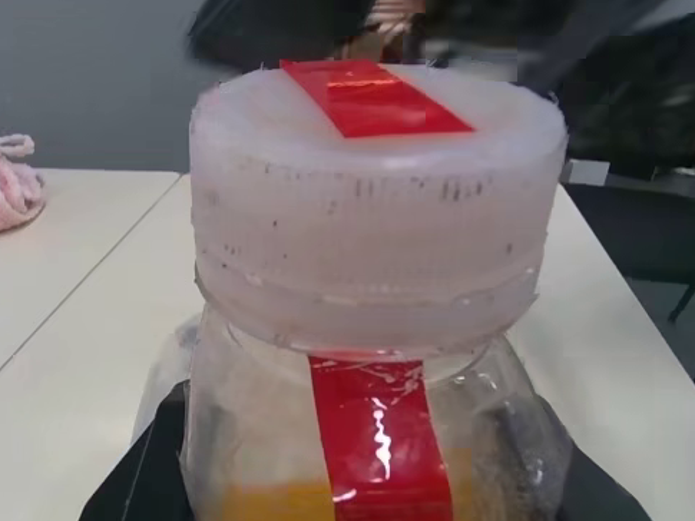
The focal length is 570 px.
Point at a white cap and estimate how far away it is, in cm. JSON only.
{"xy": [391, 241], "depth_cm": 5.4}
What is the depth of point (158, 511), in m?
0.062
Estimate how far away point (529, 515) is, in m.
0.061
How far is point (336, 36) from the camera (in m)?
0.140
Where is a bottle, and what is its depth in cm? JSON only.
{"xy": [379, 365], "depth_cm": 5.9}
